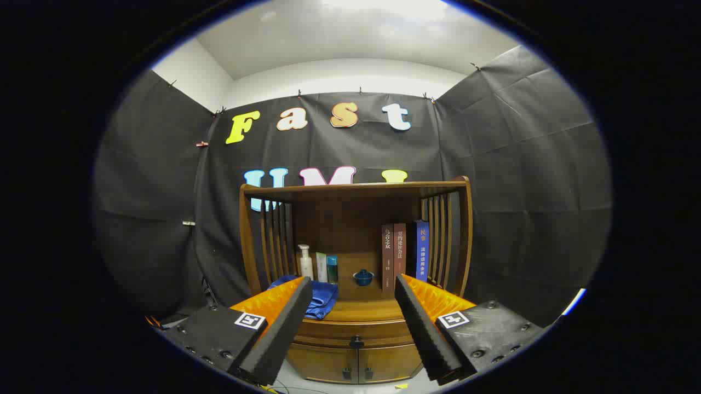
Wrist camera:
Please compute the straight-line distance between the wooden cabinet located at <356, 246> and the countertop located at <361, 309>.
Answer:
about 326 millimeters
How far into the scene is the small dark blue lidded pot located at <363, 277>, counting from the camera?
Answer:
about 578 millimeters
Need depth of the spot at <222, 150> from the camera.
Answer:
about 1072 millimeters
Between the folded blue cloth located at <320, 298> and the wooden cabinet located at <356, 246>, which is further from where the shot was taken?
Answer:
the wooden cabinet
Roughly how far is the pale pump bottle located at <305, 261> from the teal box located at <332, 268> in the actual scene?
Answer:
about 99 millimeters
